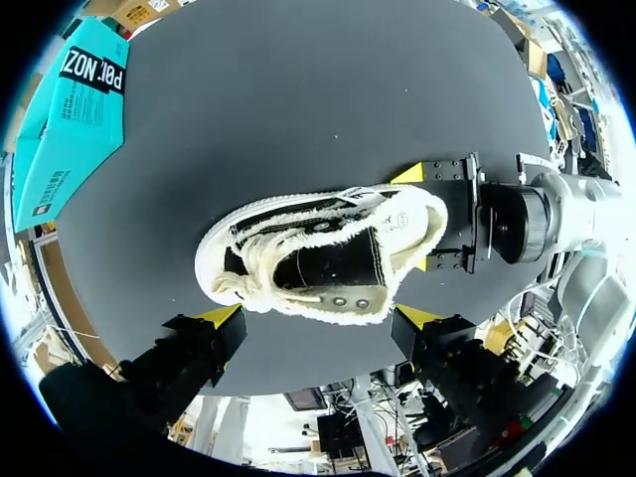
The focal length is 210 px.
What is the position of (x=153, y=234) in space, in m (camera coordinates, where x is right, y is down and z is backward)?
(-0.214, 0.001, -0.208)

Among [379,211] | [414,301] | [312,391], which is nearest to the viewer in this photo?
[379,211]

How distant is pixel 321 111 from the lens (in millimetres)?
199

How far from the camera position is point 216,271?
179 mm

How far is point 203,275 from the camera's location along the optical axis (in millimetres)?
180

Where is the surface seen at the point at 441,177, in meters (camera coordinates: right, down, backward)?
(0.125, -0.057, -0.184)

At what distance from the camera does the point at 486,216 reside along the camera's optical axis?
167 millimetres

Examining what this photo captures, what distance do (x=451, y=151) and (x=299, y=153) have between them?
7.68 inches

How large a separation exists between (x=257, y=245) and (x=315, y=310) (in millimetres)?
64

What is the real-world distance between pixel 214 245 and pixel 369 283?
139 mm

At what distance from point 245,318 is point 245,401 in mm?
1646

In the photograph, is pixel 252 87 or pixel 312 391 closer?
pixel 252 87

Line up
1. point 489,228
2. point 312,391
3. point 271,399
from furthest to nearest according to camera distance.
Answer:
point 271,399 > point 312,391 > point 489,228

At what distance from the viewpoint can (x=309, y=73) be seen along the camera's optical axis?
0.610 ft

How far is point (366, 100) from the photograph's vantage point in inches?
7.85

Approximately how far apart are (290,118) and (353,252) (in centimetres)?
15.4

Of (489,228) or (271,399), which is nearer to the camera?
(489,228)

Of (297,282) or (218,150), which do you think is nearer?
(297,282)

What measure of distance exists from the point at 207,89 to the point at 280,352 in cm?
35.7

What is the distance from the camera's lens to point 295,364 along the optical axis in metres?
0.27

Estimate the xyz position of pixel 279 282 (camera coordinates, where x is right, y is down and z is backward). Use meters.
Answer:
(-0.031, 0.038, -0.157)

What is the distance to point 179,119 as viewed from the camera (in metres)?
0.18

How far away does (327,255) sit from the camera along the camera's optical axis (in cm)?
14.9
